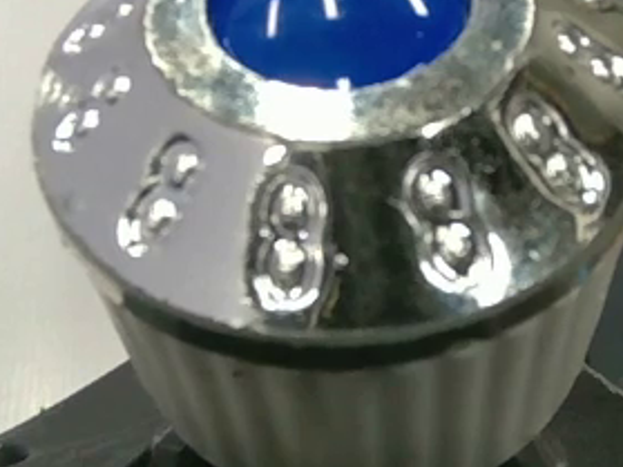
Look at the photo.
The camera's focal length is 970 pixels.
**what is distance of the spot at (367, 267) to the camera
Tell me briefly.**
Seen from the camera, the spot at (367, 267) lies at a depth of 51 millimeters.

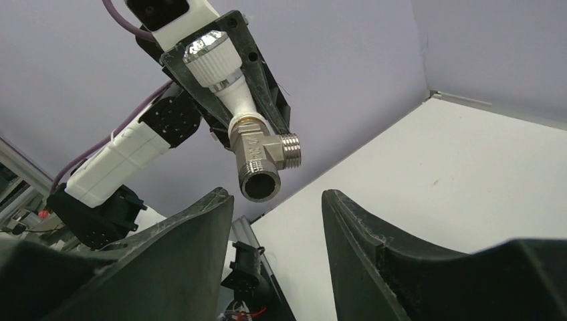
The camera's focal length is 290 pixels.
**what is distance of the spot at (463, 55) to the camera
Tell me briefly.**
Seen from the camera, the spot at (463, 55) lies at a depth of 764 millimeters.

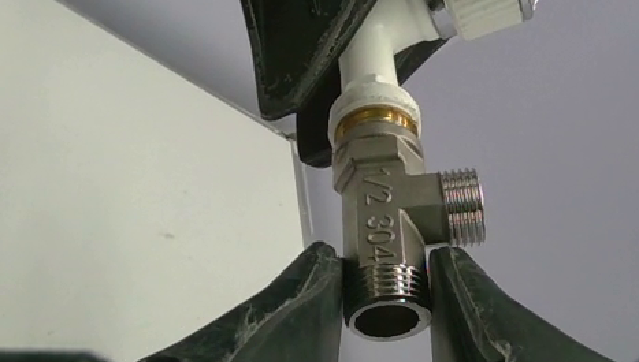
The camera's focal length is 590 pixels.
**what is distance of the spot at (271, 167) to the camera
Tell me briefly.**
Seen from the camera, the spot at (271, 167) lies at a depth of 984 millimeters.

